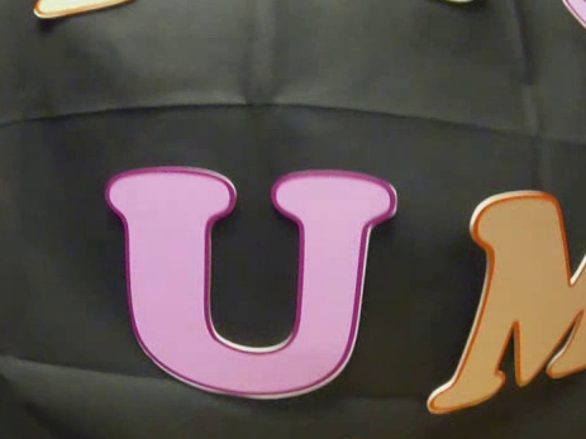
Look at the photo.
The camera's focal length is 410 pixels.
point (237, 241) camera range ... 42.9 cm
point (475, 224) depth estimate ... 36.2 cm
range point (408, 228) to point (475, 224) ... 7.5 cm
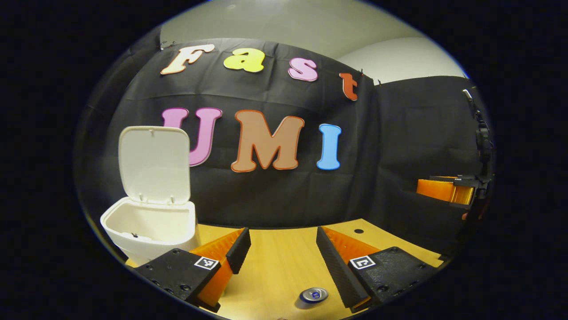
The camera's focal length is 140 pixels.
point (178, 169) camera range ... 24.6 cm
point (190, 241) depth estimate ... 13.3 cm
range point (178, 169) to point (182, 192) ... 6.4 cm
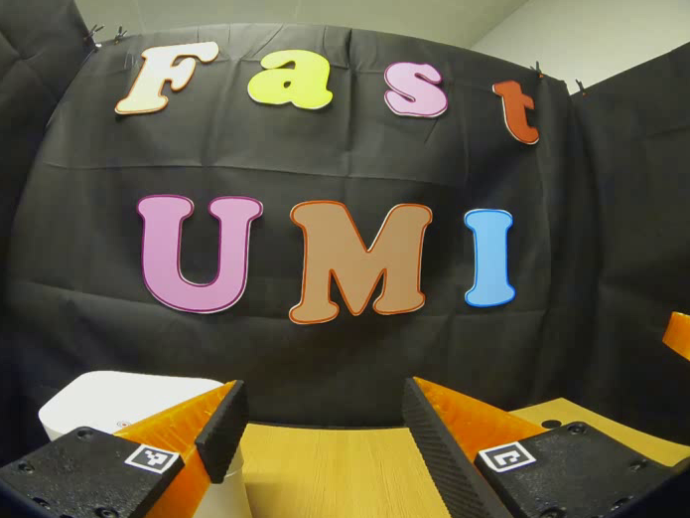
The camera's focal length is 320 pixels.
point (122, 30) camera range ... 63.2 cm
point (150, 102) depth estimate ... 63.3 cm
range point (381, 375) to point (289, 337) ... 24.8 cm
